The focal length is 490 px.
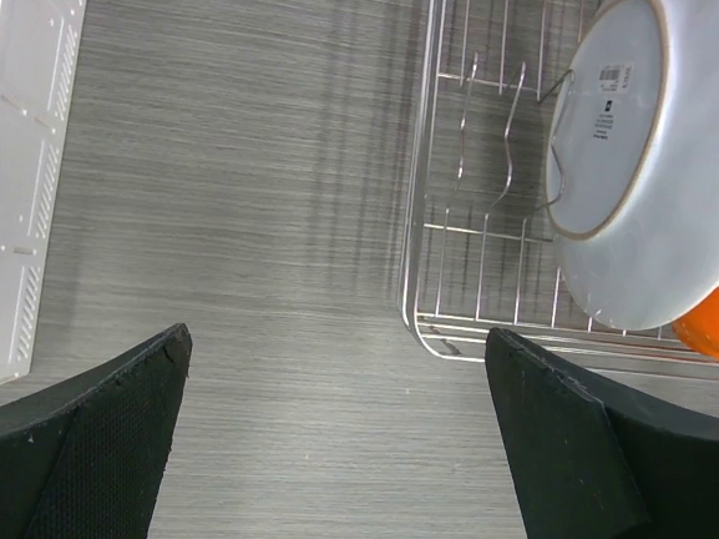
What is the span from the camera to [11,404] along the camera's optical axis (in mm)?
87

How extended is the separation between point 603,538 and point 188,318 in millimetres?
304

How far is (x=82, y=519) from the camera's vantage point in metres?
0.086

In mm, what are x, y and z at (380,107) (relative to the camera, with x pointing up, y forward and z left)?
(120, 366, -16)

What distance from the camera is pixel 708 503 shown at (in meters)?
0.061

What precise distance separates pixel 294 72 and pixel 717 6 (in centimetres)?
25.2

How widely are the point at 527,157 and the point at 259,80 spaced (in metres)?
0.212

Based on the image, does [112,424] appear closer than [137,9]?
Yes

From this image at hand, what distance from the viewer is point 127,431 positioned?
0.104 m

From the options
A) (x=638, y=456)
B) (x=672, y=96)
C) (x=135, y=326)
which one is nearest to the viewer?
(x=638, y=456)

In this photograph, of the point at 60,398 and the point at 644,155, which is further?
the point at 644,155

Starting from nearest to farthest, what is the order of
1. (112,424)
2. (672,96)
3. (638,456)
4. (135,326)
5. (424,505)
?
(638,456) < (112,424) < (672,96) < (135,326) < (424,505)

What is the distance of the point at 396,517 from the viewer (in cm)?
36.0

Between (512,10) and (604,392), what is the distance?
377mm

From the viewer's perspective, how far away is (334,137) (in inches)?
14.18

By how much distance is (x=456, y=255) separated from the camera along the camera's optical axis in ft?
1.223

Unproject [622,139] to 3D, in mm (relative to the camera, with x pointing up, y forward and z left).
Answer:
(63, 238, -128)

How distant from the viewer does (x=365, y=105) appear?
1.196 ft

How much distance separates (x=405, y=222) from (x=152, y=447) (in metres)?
0.274

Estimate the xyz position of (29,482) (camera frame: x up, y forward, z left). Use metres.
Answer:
(-0.032, 0.071, 0.049)

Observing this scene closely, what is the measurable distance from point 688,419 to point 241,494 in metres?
0.329

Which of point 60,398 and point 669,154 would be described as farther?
point 669,154

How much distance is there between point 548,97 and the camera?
0.387m
